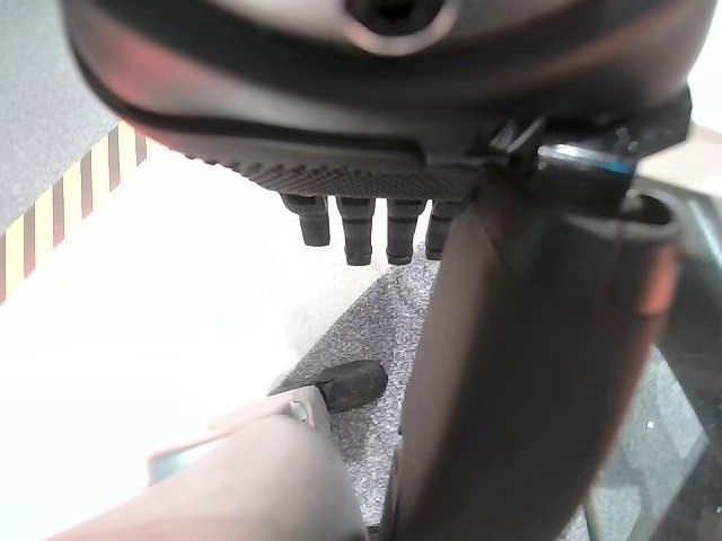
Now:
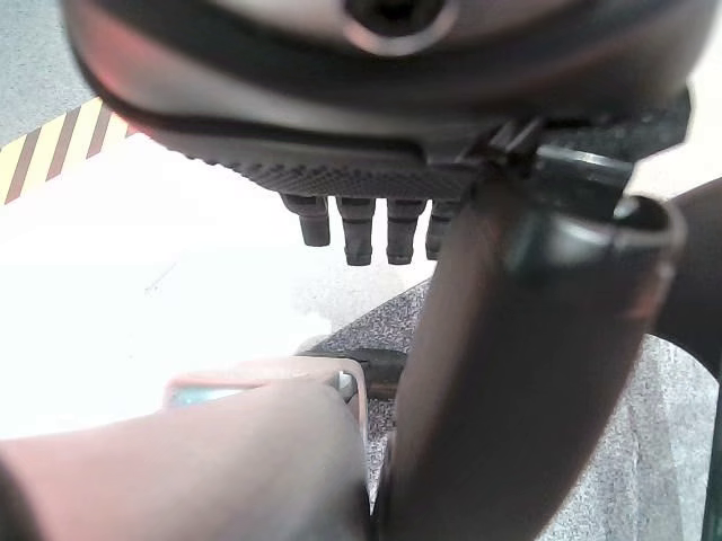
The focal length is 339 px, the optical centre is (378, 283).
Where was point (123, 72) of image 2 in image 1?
on the gripper
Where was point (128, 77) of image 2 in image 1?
on the gripper
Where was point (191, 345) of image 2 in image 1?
[173, 416]
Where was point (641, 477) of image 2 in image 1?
hidden
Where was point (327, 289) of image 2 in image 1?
[282, 324]
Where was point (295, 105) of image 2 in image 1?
on the gripper
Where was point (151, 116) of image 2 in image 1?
on the gripper
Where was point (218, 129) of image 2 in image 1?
on the gripper
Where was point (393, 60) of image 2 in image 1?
on the gripper
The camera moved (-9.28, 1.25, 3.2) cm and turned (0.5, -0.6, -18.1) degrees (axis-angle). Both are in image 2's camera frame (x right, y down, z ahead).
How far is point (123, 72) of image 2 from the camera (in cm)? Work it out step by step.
In image 1: it moves with the camera, so can't triangulate
Depth ≈ 5.0 cm
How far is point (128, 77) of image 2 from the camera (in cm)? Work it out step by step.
In image 1: it moves with the camera, so can't triangulate
Depth ≈ 5.1 cm
